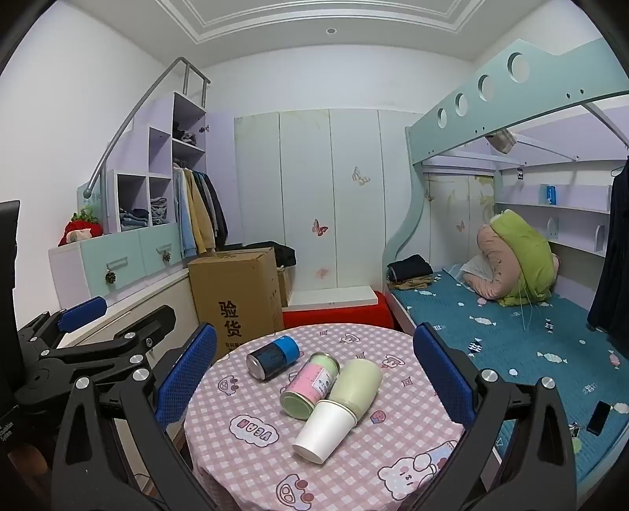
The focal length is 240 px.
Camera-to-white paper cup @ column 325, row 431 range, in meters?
about 0.27 m
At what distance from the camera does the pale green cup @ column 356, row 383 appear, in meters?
about 0.35 m
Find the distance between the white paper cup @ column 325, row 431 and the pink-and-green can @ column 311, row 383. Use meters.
about 0.10 m
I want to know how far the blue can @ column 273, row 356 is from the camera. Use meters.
about 0.47 m
